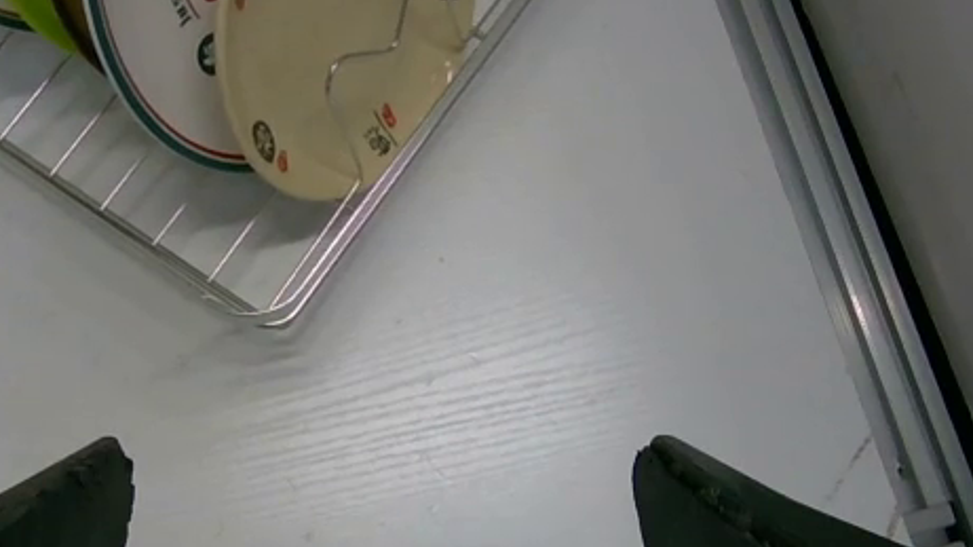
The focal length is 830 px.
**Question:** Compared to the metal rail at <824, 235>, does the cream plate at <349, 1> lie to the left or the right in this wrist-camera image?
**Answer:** Left.

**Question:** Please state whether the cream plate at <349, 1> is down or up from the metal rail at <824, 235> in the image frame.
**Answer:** Up.

